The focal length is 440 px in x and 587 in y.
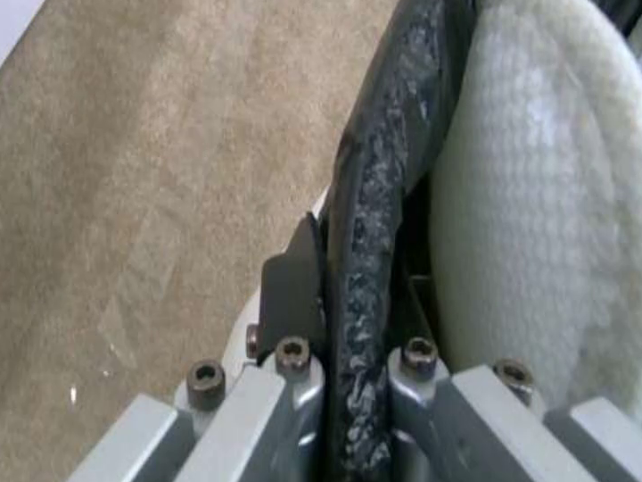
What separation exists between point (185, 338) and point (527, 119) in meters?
0.42

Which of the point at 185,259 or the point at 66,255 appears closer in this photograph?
the point at 66,255

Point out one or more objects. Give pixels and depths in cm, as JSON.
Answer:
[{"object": "white woven slipper", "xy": [555, 197], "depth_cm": 13.4}]

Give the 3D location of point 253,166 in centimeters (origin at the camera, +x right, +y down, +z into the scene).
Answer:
(-9.3, -7.6, 59.0)

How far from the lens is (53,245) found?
43.7 cm

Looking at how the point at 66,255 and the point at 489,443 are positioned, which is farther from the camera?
the point at 66,255

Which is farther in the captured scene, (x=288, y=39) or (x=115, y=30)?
(x=288, y=39)

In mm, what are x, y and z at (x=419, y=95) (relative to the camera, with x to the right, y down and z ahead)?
(25, -29, 118)

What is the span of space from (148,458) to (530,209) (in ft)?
0.39

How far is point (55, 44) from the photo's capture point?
0.51 metres

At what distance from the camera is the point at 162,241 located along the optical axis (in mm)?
496

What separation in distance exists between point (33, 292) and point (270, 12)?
46.9 cm

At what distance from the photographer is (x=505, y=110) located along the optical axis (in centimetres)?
13.8

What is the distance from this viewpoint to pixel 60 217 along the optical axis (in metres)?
0.45

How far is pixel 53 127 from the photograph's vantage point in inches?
18.69

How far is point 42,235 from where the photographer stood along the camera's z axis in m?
0.43

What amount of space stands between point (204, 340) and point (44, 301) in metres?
0.17

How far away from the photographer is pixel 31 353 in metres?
0.40
